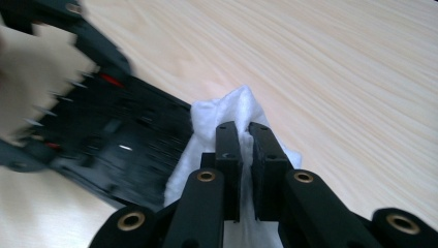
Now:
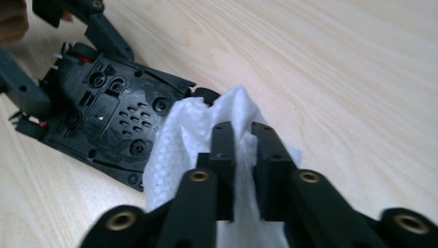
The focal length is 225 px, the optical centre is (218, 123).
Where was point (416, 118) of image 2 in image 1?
[412, 162]
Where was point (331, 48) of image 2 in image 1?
[325, 84]
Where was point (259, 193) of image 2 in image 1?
on the gripper
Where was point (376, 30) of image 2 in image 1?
[364, 68]
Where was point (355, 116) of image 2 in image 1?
[357, 159]
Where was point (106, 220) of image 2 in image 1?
on the gripper
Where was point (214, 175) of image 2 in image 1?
on the gripper
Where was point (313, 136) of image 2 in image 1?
hidden
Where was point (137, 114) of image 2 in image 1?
moved
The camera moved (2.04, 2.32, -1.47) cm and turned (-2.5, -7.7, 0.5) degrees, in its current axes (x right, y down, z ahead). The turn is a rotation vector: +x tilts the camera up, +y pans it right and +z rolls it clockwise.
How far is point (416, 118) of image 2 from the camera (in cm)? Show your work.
Match in image 1: (412, 162)
Lens distortion: small
Corrected for the turn = (412, 162) rotated by (2.5, 7.7, -0.5) degrees = (471, 155)
Disparity in x = 471 − 416 = 55 px
Pixels from centre = 471 − 218 = 253 px
Depth = (focal length × move right − pixels from centre × move ahead) / disparity = (225 × 2.04 − 253 × (-1.47)) / 55 = (459 − (-371.91)) / 55 = 830.91 / 55 = 15.1 cm
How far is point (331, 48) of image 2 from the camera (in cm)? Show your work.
Match in image 1: (325, 84)
Lens distortion: small
Corrected for the turn = (325, 84) rotated by (2.5, 7.7, -0.5) degrees = (366, 69)
Disparity in x = 366 − 331 = 35 px
Pixels from centre = 366 − 218 = 148 px
Depth = (focal length × move right − pixels from centre × move ahead) / disparity = (225 × 2.04 − 148 × (-1.47)) / 35 = (459 − (-217.56)) / 35 = 676.56 / 35 = 19.3 cm
